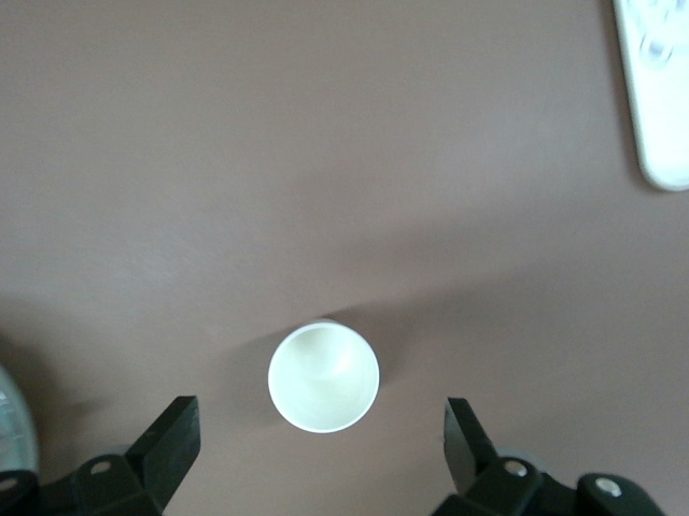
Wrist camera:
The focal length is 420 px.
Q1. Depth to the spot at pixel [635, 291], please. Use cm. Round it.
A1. 39

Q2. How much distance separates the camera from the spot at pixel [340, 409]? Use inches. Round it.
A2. 12

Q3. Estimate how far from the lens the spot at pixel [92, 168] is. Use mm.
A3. 346

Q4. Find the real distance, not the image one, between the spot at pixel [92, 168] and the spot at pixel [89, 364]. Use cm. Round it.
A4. 17

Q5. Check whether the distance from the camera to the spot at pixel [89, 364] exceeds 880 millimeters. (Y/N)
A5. N.

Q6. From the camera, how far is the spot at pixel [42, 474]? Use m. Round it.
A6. 0.35

